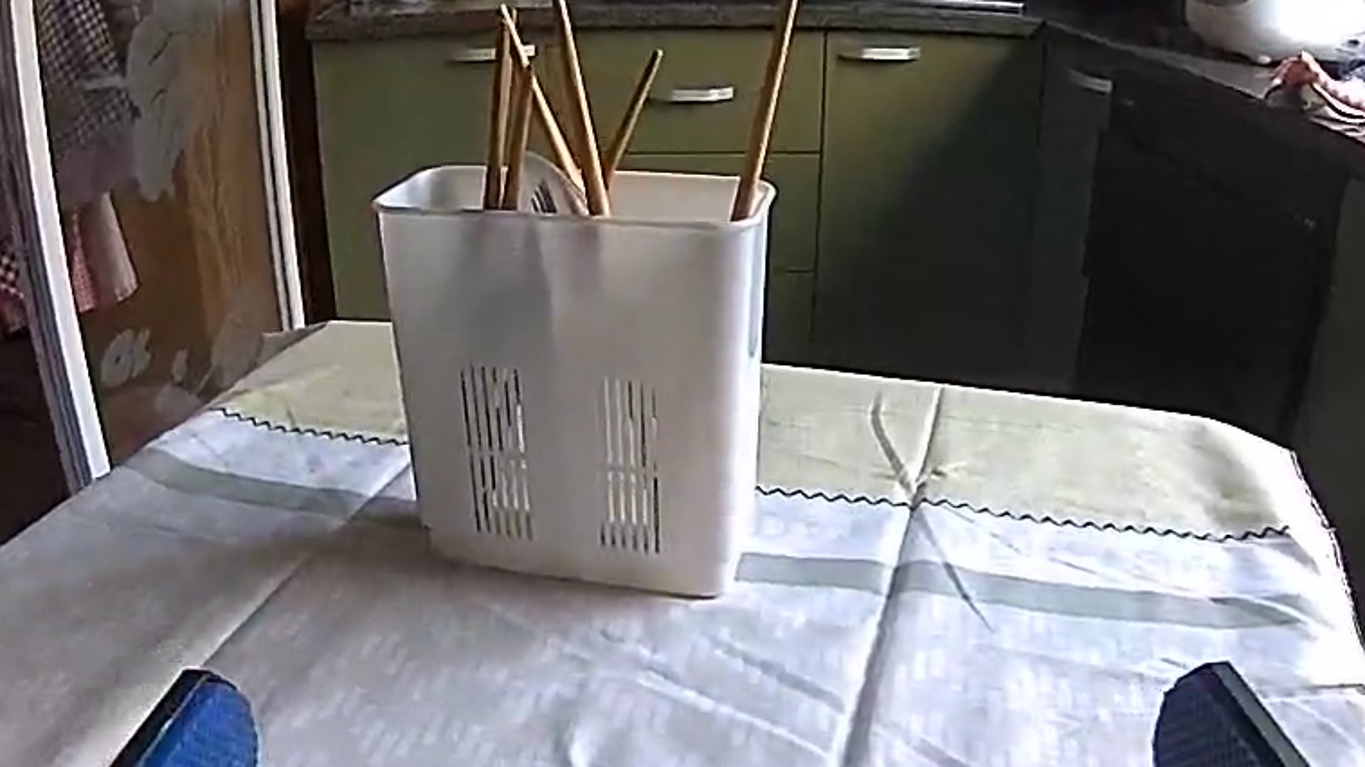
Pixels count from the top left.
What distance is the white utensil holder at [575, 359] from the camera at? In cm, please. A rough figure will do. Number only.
40
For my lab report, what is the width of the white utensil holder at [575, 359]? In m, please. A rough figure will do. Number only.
0.14
